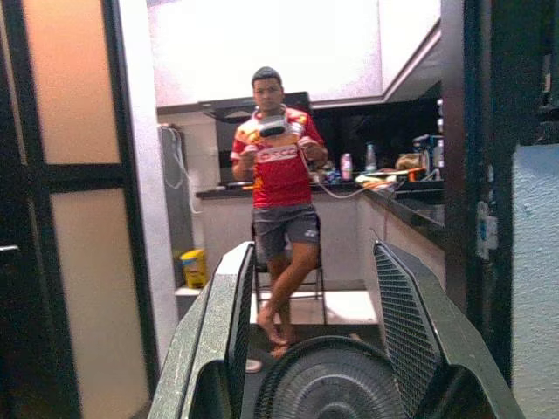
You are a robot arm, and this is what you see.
Q1. Next: the point at (x=506, y=139) or the point at (x=222, y=348), which is closer to the camera? Use a full sentence.
A1. From the camera's viewpoint, the closer of the point at (x=506, y=139) and the point at (x=222, y=348) is the point at (x=222, y=348).

Q2. What distance is the point at (x=30, y=180) from the camera at? No need to be exact. Use a full sentence.
A2. The point at (x=30, y=180) is at a depth of 35 inches.

Q3. In this picture, how far from the camera is the point at (x=465, y=22)? No need to be exact. Use a full sentence.
A3. The camera is separated from the point at (x=465, y=22) by 16 inches.

Q4. Estimate how far from the lens the point at (x=140, y=99) is. No need to be exact. Use a full sentence.
A4. The depth of the point at (x=140, y=99) is 54 inches.

